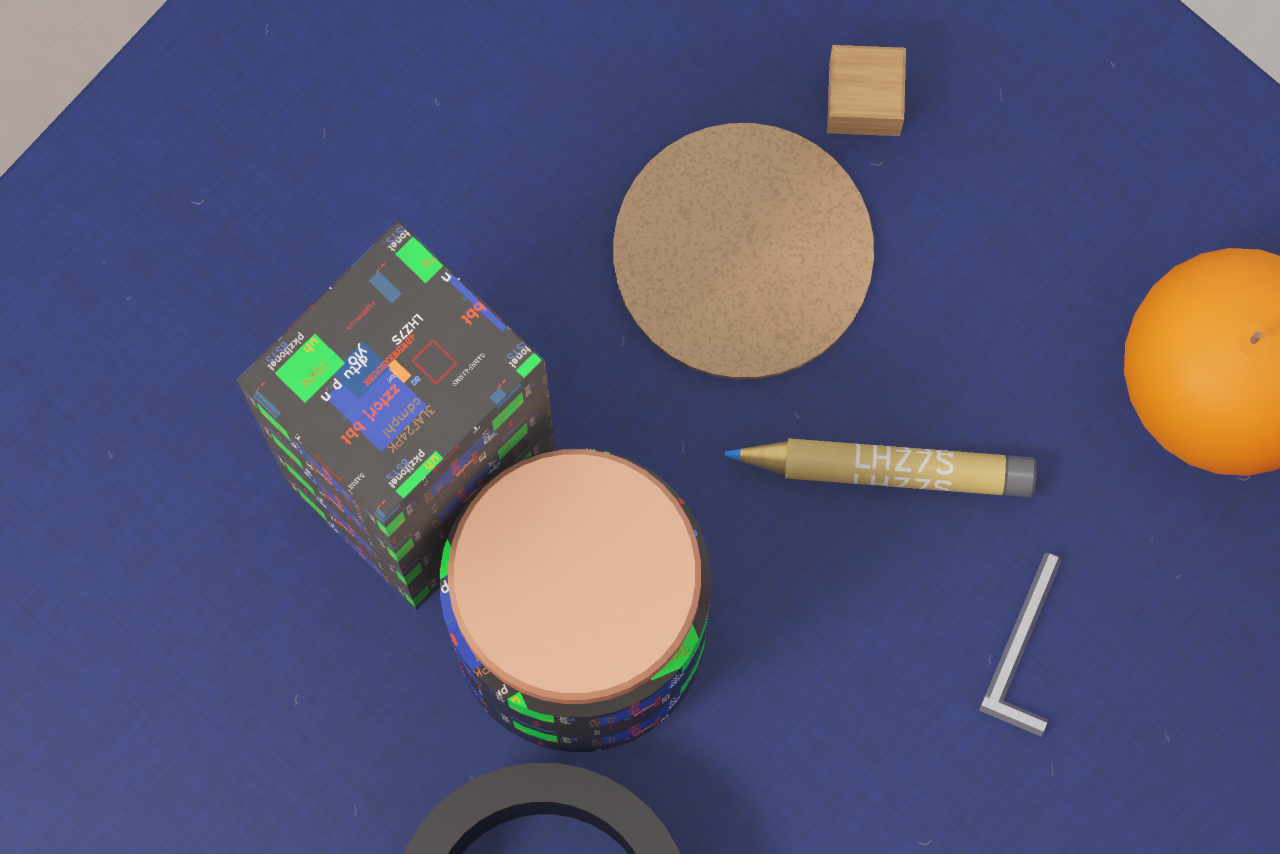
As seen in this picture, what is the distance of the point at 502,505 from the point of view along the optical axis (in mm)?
1380

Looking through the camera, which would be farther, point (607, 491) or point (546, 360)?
point (546, 360)

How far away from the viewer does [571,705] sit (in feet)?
4.54

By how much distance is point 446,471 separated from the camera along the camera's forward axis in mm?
1336

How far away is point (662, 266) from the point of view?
5.013 feet

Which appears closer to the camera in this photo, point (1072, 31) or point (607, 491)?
point (607, 491)

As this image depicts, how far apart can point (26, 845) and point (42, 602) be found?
87mm

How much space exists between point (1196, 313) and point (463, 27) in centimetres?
29.2

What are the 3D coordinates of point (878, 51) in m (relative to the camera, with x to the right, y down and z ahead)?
(0.086, -0.135, 1.519)

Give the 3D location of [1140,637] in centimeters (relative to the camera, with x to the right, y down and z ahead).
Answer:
(17.8, 7.5, 150.7)

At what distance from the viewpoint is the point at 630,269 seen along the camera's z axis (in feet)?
5.01

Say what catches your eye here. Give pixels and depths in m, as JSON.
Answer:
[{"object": "hex key", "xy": [1016, 651], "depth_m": 1.501}, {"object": "cube", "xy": [866, 90], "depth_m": 1.517}]

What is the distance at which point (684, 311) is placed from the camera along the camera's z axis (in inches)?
60.04

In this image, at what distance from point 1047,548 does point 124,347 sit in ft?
1.11

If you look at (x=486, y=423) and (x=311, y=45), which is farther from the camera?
(x=311, y=45)

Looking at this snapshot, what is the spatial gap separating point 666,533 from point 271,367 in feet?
0.48

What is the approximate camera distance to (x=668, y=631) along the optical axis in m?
1.37

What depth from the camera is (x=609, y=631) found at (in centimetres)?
137.3
